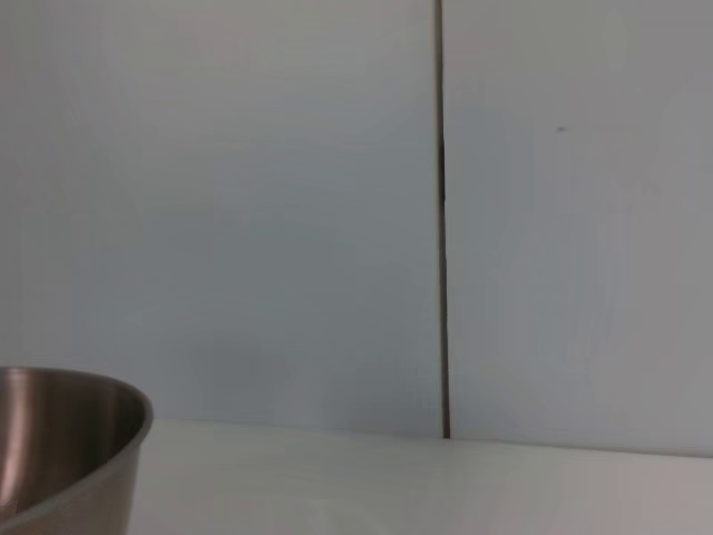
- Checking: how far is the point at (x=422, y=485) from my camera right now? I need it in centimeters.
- Depth: 41.6 cm.
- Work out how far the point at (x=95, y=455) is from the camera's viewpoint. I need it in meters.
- Approximately 0.295 m.
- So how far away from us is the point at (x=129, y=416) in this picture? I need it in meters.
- I'd estimate 0.278 m.
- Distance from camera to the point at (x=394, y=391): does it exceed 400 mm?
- yep
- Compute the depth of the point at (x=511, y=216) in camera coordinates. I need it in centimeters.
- 45.2 cm from the camera.
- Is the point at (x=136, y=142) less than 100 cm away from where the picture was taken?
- yep
